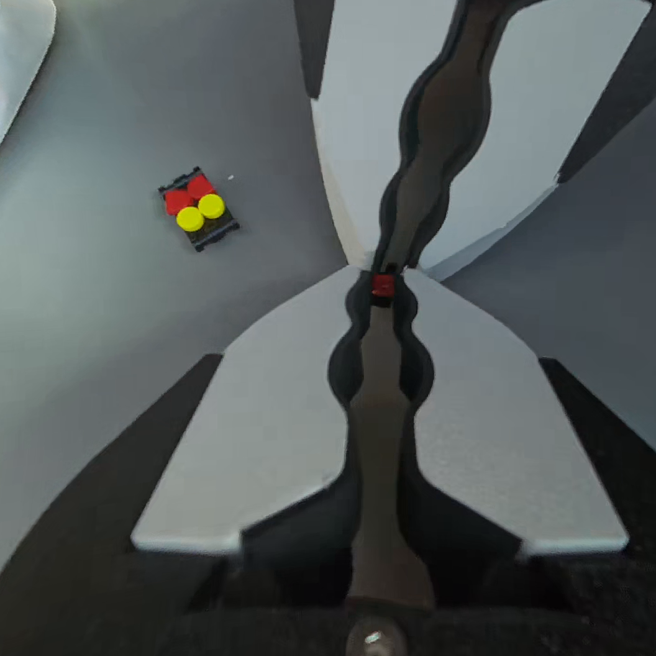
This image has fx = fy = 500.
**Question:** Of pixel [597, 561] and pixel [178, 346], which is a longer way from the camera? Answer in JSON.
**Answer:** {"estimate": "pixel [178, 346]"}

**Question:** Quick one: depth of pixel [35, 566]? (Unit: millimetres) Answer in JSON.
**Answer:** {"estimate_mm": 67}

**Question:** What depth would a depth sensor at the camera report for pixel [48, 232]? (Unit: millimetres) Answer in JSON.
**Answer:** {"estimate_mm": 186}

